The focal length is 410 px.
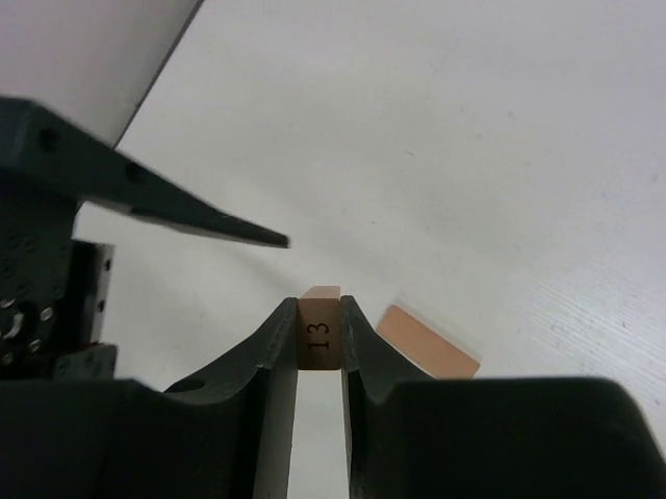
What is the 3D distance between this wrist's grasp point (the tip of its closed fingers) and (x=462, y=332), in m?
0.242

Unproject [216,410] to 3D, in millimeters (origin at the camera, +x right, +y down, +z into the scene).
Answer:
(-13, 17, 45)

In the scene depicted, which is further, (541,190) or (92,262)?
(541,190)

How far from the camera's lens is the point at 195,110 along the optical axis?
0.538 metres

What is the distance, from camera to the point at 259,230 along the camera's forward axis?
0.199 metres

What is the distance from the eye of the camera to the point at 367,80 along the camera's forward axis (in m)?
0.447

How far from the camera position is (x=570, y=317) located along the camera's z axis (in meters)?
0.327

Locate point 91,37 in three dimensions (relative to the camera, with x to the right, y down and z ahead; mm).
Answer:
(-344, -303, 572)

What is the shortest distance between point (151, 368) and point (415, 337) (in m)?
0.314

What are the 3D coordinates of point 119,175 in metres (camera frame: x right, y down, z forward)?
(-0.080, -0.029, 0.151)

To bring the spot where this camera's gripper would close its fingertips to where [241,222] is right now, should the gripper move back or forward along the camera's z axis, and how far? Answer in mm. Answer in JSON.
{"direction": "forward", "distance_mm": 43}

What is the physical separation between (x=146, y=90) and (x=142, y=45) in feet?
0.322

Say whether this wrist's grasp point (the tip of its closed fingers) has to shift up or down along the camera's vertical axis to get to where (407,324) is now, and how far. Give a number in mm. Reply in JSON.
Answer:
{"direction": "down", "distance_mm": 45}

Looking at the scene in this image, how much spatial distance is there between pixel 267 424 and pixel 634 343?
0.337 m

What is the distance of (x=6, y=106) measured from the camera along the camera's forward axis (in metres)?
0.120

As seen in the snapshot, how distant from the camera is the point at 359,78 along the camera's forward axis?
45.1 centimetres

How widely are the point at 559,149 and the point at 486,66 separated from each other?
0.367 ft

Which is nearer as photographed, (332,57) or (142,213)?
(142,213)

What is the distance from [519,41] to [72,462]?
0.467m

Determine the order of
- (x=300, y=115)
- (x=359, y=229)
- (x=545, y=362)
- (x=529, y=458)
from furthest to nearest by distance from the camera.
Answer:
(x=300, y=115)
(x=359, y=229)
(x=545, y=362)
(x=529, y=458)

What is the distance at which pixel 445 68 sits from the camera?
41.5cm

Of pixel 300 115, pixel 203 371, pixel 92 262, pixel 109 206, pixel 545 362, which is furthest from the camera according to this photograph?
pixel 300 115

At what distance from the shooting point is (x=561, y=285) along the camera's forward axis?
335 mm

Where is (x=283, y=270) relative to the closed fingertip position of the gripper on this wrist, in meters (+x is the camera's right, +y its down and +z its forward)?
(-0.049, 0.000, 0.287)

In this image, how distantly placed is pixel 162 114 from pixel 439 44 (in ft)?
1.218

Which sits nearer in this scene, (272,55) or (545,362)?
(545,362)

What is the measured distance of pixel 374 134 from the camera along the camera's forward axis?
430 millimetres
